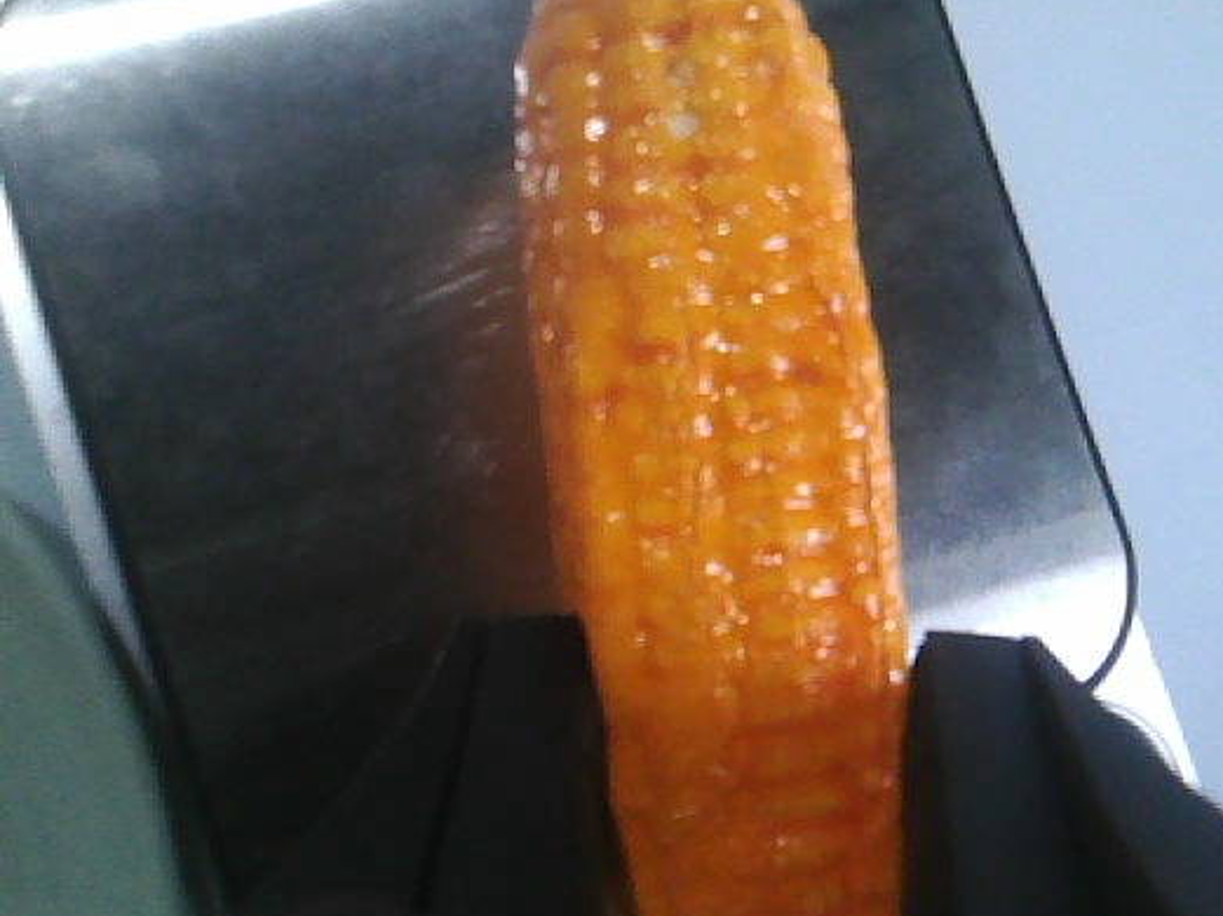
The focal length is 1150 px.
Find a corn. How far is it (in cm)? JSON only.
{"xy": [712, 384], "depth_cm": 10.0}
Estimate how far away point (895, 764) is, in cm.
10.3
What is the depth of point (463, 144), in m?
0.159
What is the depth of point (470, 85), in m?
0.160
